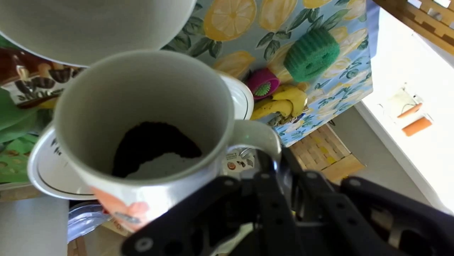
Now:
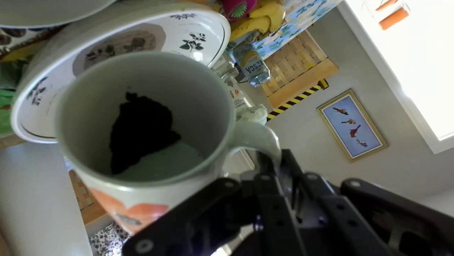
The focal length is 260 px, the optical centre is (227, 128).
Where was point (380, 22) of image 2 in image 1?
[403, 129]
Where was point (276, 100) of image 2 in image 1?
hidden
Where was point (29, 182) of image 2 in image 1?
[24, 243]
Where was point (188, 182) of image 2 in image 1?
moved
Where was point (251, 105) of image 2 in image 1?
hidden
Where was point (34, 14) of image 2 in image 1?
[79, 56]
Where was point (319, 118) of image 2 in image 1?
hidden
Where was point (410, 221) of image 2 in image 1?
on the gripper
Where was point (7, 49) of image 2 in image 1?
[48, 93]
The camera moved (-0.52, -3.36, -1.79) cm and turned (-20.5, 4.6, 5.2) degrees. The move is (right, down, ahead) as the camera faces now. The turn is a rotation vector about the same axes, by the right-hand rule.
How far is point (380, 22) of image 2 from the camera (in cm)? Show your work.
In image 1: (403, 129)
Lens distortion: small
With the camera's turn undone = (403, 129) rotated by (20.5, -4.6, -5.2) degrees = (381, 18)
Shift in y = 18 - 22 = -4 px, too small to triangulate
Depth by eye: about 233.2 cm
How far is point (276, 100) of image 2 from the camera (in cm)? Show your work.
In image 1: hidden, so can't triangulate
Depth by eye: about 118.1 cm
